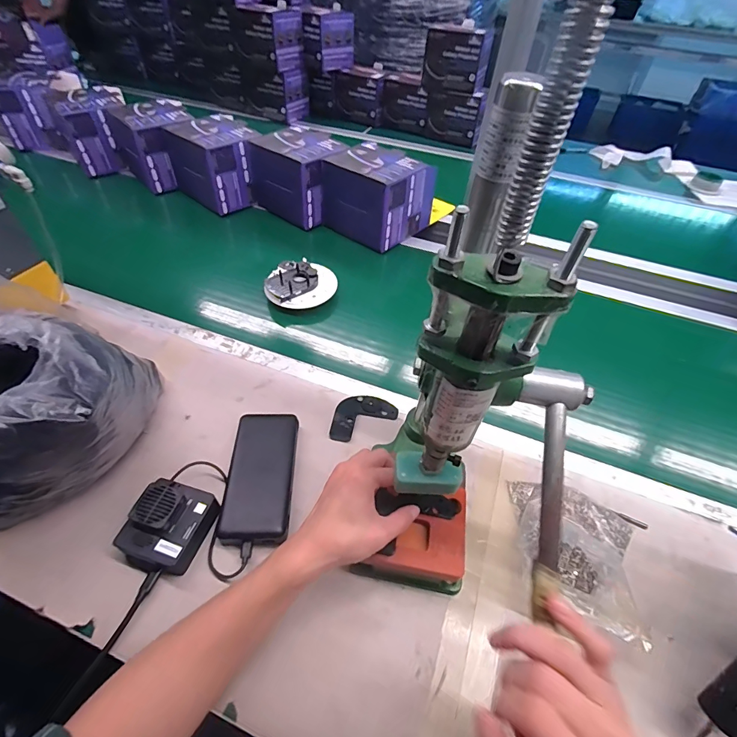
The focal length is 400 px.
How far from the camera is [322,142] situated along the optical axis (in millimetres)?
838

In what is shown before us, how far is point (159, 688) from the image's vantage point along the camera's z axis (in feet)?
0.995

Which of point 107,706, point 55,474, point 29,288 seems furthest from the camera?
point 29,288

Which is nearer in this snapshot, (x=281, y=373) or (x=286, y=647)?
(x=286, y=647)

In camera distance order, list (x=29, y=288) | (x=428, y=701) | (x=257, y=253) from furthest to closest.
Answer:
(x=257, y=253) > (x=29, y=288) > (x=428, y=701)

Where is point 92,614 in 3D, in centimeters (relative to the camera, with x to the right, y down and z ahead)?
(-26.3, 23.4, 37.8)

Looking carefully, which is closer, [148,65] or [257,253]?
[257,253]

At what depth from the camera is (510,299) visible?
0.200 meters

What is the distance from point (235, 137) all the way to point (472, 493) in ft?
2.743

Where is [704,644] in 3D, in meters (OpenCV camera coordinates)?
(0.336, 0.275, 0.396)

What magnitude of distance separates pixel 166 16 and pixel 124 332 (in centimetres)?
145.4

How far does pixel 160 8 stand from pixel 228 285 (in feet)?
3.817

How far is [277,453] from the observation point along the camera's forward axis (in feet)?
1.553

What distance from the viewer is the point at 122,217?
3.546 ft

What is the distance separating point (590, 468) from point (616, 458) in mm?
52

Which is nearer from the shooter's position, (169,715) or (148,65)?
(169,715)

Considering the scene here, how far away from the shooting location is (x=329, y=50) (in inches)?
48.66

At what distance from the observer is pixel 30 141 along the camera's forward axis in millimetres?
1043

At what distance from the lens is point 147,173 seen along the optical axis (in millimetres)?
907

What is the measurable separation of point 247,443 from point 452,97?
4.073ft

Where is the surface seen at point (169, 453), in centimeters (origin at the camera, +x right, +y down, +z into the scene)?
(-24.6, 10.5, 49.0)

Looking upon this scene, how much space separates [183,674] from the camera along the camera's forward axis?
1.016 ft

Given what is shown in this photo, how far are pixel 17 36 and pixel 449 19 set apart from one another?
1671mm
